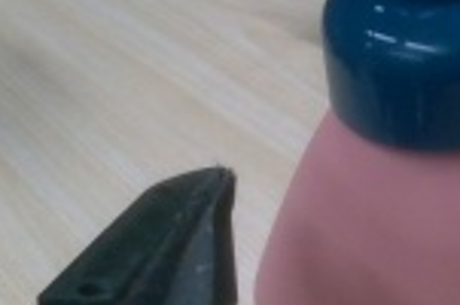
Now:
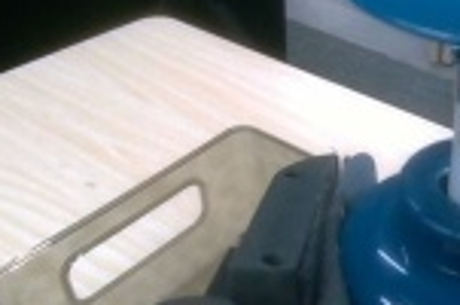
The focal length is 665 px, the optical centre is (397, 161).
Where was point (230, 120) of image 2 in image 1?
out of view
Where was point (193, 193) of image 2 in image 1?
out of view
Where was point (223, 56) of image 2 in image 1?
out of view
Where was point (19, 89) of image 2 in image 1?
out of view
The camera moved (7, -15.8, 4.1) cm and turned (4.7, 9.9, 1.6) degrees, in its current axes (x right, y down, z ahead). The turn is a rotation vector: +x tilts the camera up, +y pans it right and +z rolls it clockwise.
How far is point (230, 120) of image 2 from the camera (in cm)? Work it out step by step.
Match in image 1: out of view, so can't triangulate
Estimated depth ≈ 50.5 cm
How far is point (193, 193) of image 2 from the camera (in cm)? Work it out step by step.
Match in image 1: out of view, so can't triangulate
Estimated depth ≈ 43.5 cm
